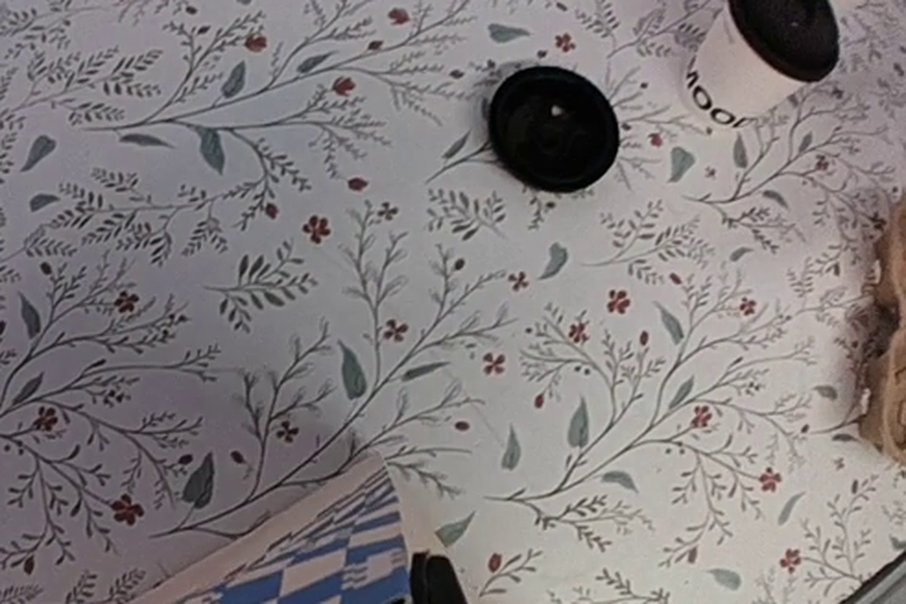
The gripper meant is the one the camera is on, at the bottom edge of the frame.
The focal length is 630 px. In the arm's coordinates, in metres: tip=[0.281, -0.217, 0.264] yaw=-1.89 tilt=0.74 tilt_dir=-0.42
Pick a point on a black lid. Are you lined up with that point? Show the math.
Black lid: pixel (783, 13)
Going straight down, the gripper lands at: (364, 485)
Gap right in the picture ≈ 0.255 m
Gap up in the picture ≈ 0.271 m
Picture right, in the arm's axes = (cos(yaw), sin(yaw)) = (cos(-1.89), sin(-1.89)) = (-0.314, -0.949)
Picture up, in the arm's axes = (-sin(yaw), cos(yaw)) = (0.949, -0.314)
Move = gap right × picture right + gap up × picture up = 0.255 × (-0.314, -0.949) + 0.271 × (0.949, -0.314) = (0.177, -0.327) m
Target = tip + move = (0.281, -0.217) + (0.177, -0.327) = (0.458, -0.544) m
Distance to move = √(0.177² + (-0.327)²) = 0.372 m
Lined up (within 0.02 m)? 0.372 ≥ 0.02, so no
